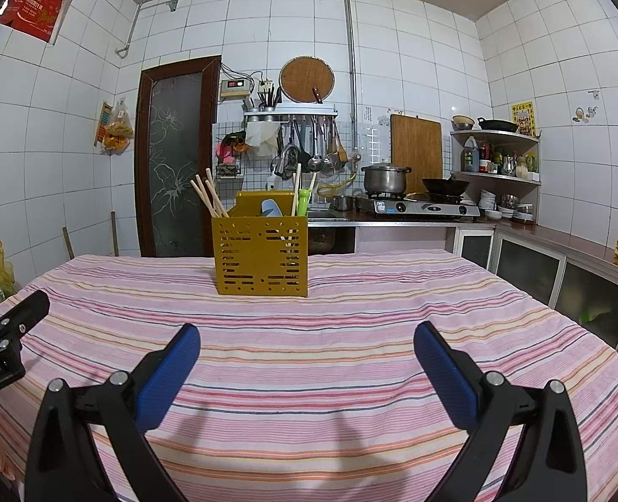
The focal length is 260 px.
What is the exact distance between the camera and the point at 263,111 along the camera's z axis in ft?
4.788

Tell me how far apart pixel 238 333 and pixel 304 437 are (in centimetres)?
16.4

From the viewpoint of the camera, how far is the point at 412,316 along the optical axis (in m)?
0.324

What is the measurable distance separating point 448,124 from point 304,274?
1.946 metres

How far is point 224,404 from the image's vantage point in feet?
0.602

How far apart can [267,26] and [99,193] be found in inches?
67.79

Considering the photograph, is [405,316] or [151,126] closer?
[405,316]

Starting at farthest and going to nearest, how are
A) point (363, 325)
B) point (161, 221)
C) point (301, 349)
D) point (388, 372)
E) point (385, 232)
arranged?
point (161, 221) > point (385, 232) > point (363, 325) > point (301, 349) > point (388, 372)

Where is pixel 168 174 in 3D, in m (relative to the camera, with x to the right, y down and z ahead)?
(-0.986, -0.535, 1.598)

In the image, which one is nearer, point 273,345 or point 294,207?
point 273,345

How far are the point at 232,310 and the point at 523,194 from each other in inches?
82.42

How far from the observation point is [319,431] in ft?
0.528

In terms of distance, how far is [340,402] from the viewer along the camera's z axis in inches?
7.50

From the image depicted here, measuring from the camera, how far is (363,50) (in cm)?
146.0

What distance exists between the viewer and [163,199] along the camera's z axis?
1.640 m

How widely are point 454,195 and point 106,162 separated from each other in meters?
2.416

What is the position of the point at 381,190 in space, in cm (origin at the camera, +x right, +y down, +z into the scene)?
(39.0, -32.2, 134.4)

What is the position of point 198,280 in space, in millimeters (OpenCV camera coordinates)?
(-203, 54, 450)

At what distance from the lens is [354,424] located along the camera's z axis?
0.542ft

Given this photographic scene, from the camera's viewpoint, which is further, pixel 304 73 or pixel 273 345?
pixel 304 73

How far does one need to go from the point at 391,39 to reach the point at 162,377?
7.447ft

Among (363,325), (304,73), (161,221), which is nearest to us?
(363,325)

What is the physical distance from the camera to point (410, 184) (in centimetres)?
170.7
